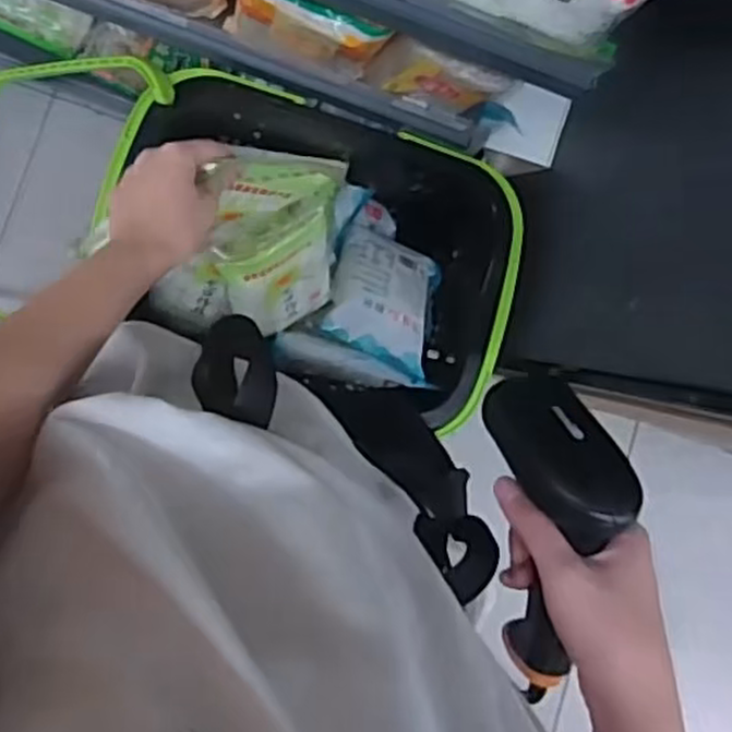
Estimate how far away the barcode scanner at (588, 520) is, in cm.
45.6
